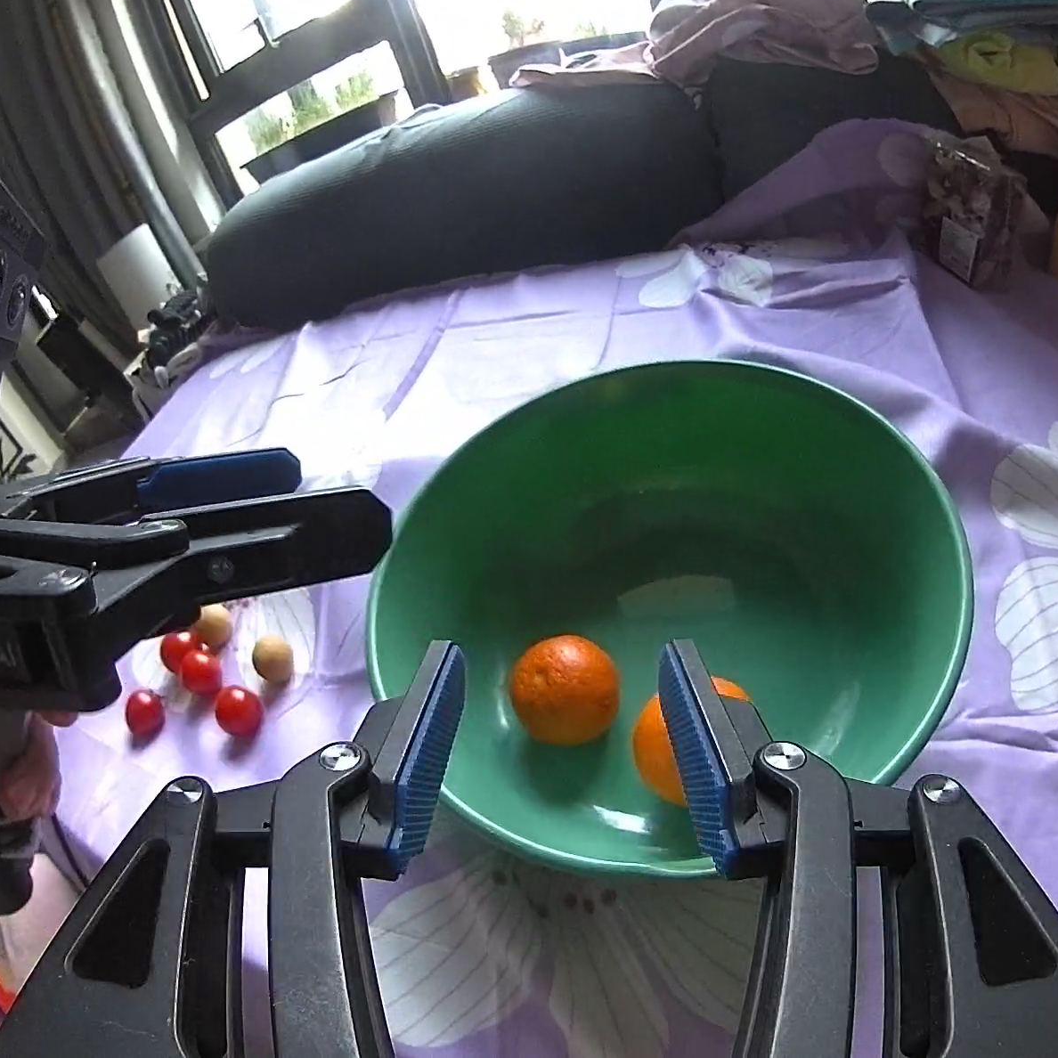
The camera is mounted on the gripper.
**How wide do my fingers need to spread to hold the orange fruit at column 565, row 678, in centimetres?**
About 4.1 centimetres, judging by the image.

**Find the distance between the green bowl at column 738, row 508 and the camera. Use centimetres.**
The camera is 25.1 centimetres from the green bowl at column 738, row 508.

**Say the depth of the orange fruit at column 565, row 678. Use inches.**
Looks like 7.5 inches.

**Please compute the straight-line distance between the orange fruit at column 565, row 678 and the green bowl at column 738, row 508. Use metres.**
The distance is about 0.118 metres.

